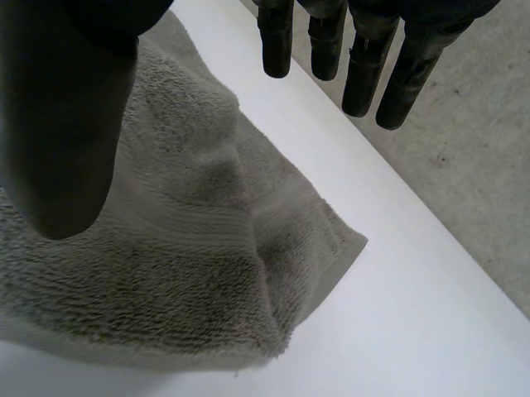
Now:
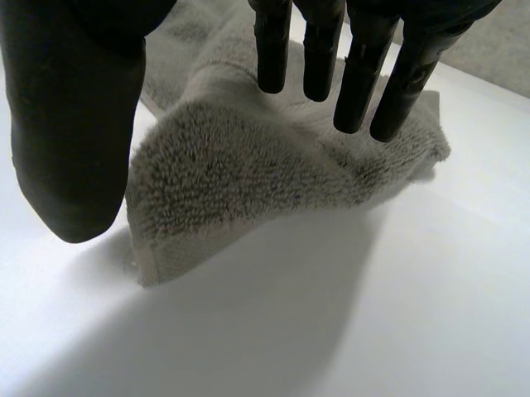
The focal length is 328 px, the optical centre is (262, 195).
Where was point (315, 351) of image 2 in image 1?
out of view
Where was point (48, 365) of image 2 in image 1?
out of view
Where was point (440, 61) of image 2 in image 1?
[410, 187]
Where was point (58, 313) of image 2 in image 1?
out of view
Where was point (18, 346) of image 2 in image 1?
out of view
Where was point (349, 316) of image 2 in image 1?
out of view
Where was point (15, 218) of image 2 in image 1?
out of view
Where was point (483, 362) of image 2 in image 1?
out of view
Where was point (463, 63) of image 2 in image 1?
[430, 199]
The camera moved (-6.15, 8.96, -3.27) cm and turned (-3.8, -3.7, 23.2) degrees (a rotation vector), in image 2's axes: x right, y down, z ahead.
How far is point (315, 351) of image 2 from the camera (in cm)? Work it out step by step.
In image 1: out of view, so can't triangulate
Estimated depth ≈ 21.2 cm
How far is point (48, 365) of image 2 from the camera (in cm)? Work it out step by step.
In image 1: out of view, so can't triangulate
Estimated depth ≈ 18.2 cm
